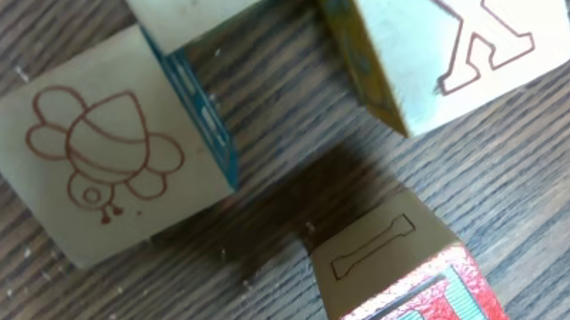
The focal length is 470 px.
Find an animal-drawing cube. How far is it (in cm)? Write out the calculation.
Pixel: (103, 140)
Opposite edges: (60, 66), (155, 231)
Size in pixels = √((155 - 60)² + (231 - 66)²) = 190 px
Real size ≈ 2.9 cm
Depth = focal length × real size / size in pixels = 470 × 2.9 / 190 = 7.2 cm
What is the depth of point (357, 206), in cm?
11.3
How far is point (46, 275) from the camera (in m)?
0.11
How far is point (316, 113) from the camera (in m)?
0.10
